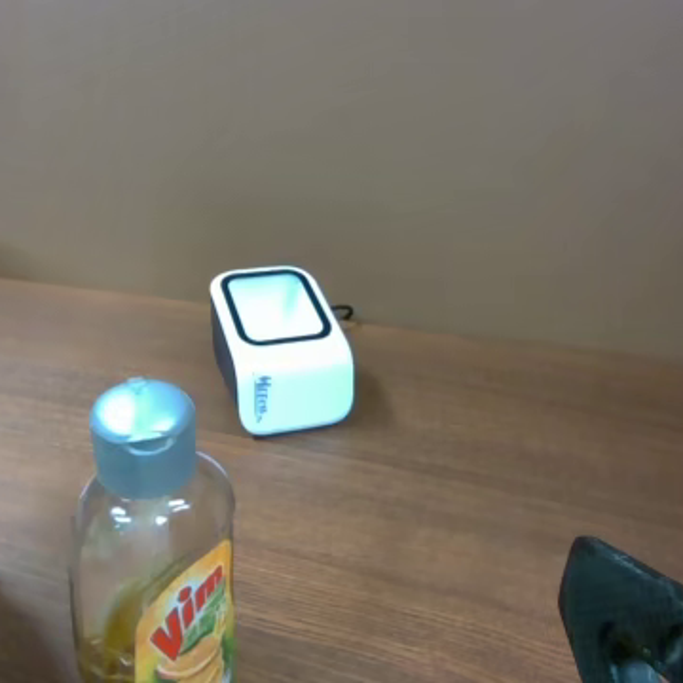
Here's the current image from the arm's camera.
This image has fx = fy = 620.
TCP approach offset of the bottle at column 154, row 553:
7 cm
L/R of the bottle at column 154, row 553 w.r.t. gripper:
Left
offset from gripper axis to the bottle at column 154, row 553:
Left: 3 cm, then down: 6 cm
